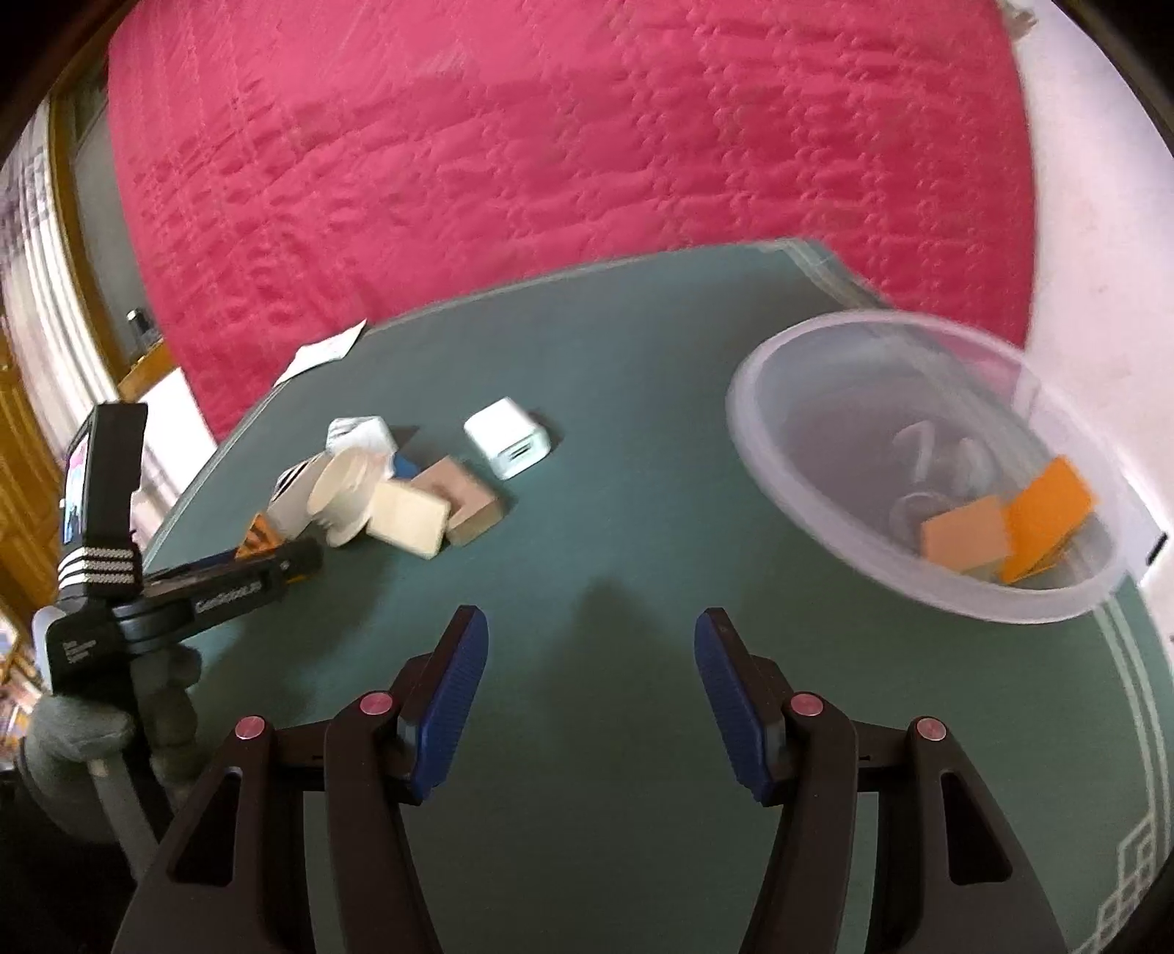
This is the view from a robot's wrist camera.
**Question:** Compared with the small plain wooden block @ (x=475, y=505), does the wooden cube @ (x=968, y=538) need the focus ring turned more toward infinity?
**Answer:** no

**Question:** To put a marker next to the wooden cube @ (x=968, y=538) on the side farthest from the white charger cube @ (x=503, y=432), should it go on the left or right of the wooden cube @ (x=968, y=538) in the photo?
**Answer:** right

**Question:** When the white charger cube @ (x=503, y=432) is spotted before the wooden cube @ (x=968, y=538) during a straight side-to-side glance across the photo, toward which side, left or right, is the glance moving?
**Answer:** right

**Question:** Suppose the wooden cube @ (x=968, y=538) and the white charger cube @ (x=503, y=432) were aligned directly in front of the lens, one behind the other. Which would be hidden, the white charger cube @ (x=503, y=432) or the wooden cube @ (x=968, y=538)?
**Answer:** the white charger cube

